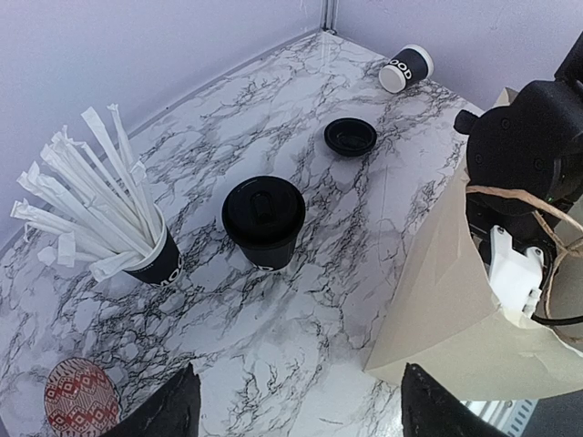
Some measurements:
From this photo, how wide is the black lid at pixel 264,208 in inches? A rough figure will do. Answer in JSON.
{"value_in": 3}

How far apart are the red patterned bowl at pixel 82,405 and the black lid at pixel 264,208 in real space, point to point in inches? A rough figure will do. Answer in JSON.
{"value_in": 14}

